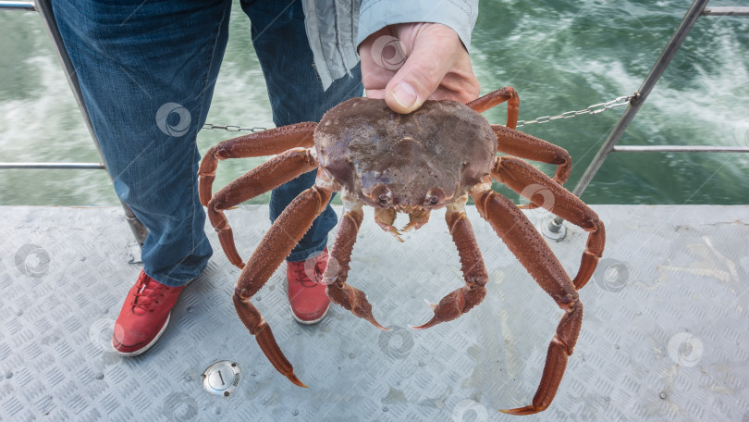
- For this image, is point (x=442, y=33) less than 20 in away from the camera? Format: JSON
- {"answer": false}
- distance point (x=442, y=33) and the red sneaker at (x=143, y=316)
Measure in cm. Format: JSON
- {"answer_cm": 77.2}
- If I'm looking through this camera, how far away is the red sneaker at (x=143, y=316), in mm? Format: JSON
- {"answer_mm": 1026}
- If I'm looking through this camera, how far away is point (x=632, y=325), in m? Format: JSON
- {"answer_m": 1.091}
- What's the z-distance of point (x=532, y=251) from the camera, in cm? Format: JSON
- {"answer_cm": 74.2}
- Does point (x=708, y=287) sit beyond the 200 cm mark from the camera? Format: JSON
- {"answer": false}
